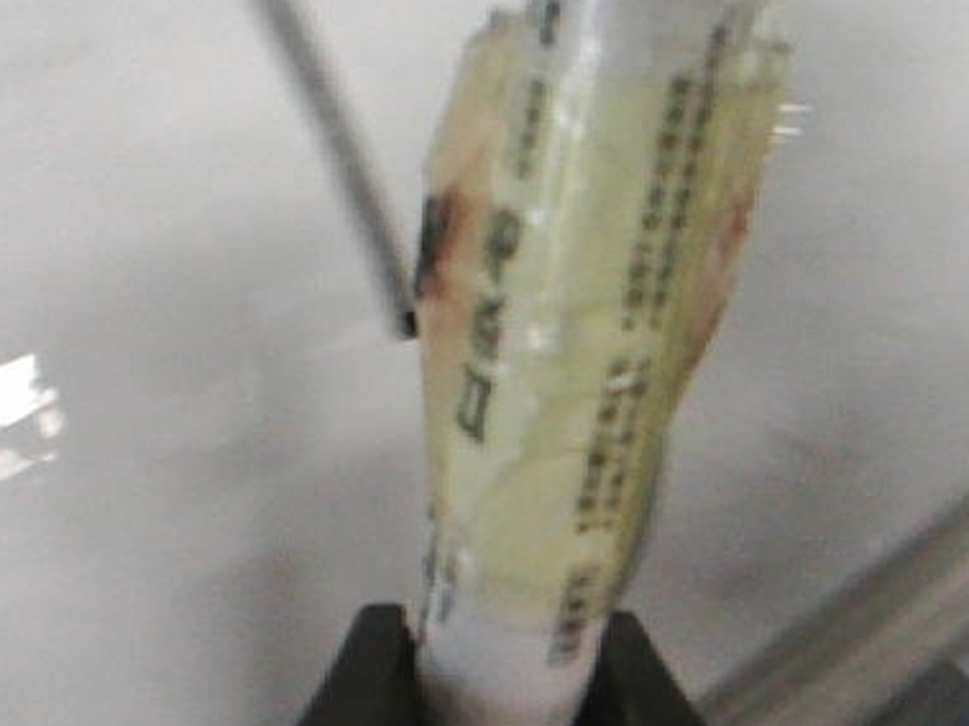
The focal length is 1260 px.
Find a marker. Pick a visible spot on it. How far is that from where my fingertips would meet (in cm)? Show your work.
Where the fingertips would meet: at (495, 700), depth ≈ 11.6 cm
Marker: at (563, 423), depth ≈ 9.0 cm
Forward = object depth - fingertip depth = 9.0 - 11.6 = -2.6 cm
Right of the fingertips ≈ 0.5 cm
Down from the fingertips ≈ -2.7 cm
Distance = √(forward² + right² + down²) = √((-2.6)² + 0.5² + (-2.7)²) = 3.8 cm
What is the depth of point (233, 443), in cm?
14.5
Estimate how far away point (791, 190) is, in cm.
19.8
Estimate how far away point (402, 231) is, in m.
0.157
